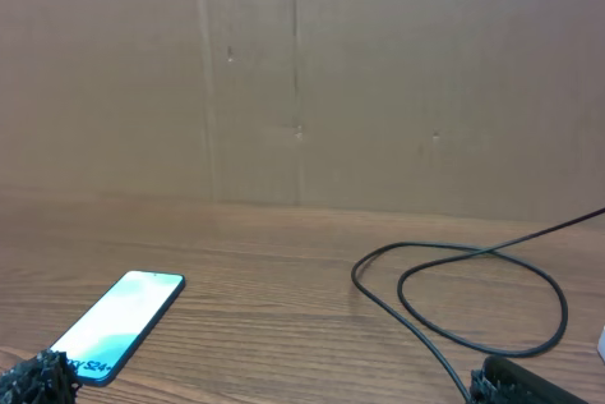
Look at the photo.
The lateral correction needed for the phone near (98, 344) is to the left.
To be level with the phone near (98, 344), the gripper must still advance 219 millimetres.
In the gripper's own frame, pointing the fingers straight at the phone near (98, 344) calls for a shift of 163 millimetres to the left and 182 millimetres down.
